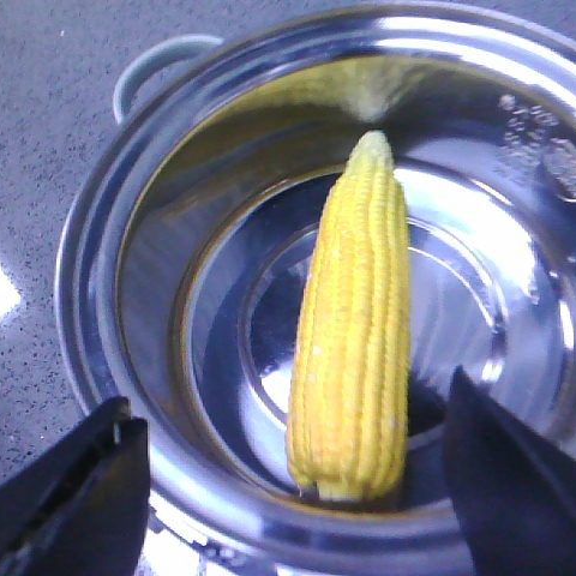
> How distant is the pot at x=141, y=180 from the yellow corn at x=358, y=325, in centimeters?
11.3 centimeters
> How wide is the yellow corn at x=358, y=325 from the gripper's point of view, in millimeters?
46 millimeters
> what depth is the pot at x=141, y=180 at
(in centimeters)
25.8 centimeters
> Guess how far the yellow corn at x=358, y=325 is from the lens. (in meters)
0.234 meters
